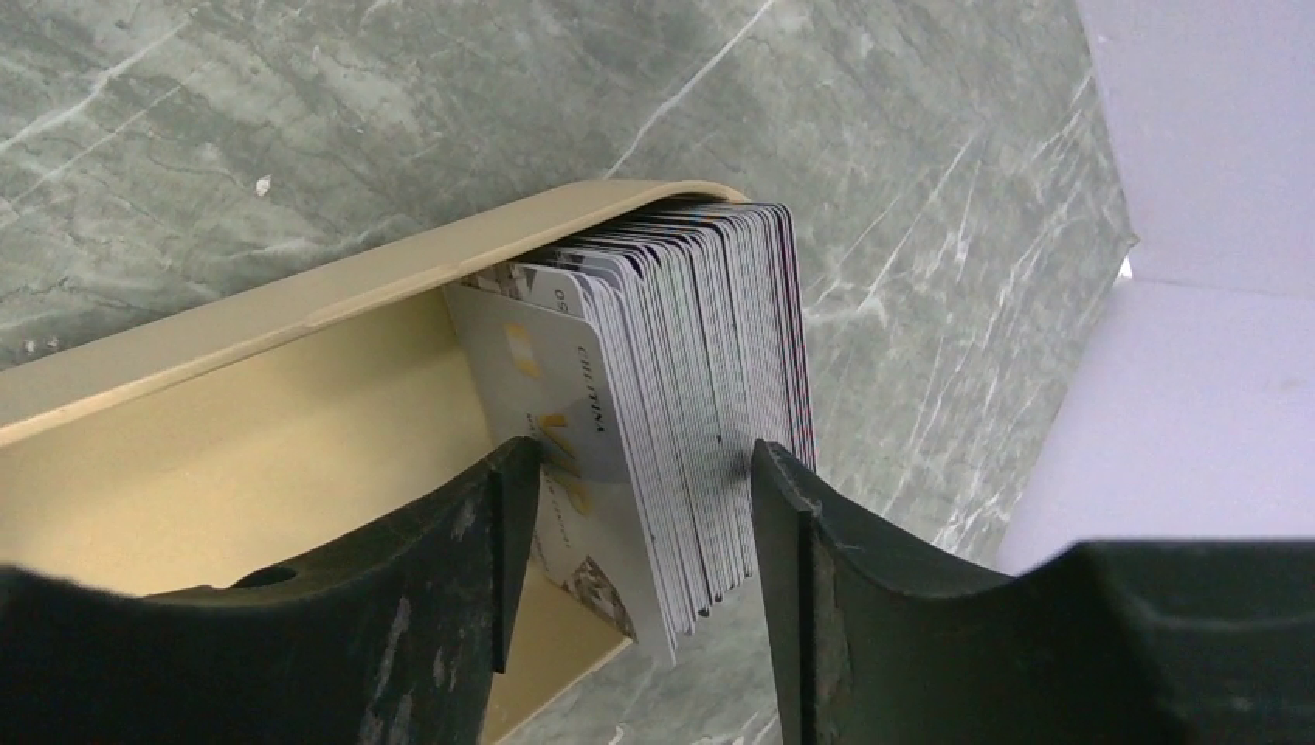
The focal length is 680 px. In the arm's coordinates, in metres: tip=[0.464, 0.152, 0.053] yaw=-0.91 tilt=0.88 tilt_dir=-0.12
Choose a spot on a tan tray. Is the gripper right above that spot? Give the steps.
Tan tray: at (230, 430)
Where the gripper would land: (643, 453)
Offset right in the picture ≈ -0.071 m
Offset up in the picture ≈ 0.011 m
Picture right, in the arm's axes = (cos(yaw), sin(yaw)) = (cos(-0.91), sin(-0.91)) = (0.614, -0.790)
Picture up, in the arm's axes = (-sin(yaw), cos(yaw)) = (0.790, 0.614)
Move = offset right · picture right + offset up · picture up = -0.071 · (0.614, -0.790) + 0.011 · (0.790, 0.614) = (-0.035, 0.063) m
New position = tip + move = (0.464, 0.152) + (-0.035, 0.063) = (0.429, 0.215) m
Length of the move = √((-0.035)² + 0.063²) = 0.072 m
Lined up (within 0.02 m)? 0.072 ≥ 0.02, so no
